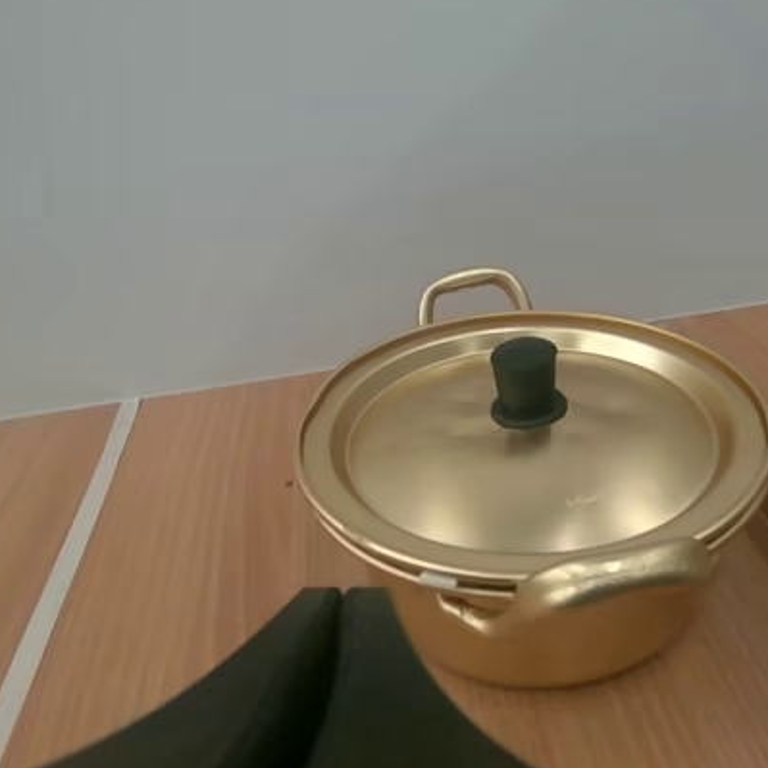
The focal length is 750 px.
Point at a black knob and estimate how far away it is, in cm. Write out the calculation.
Location: (528, 384)
Edges: (526, 337), (530, 429)
Apparent span = √((530 - 526)² + (429 - 337)²) = 92 px
Physical span ≈ 3.2 cm
Distance from the camera = focal length × physical span / apparent span = 750 × 3.2 / 92 = 26.1 cm
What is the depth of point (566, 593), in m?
0.184
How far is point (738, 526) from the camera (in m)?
0.219
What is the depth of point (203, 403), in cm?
46.7
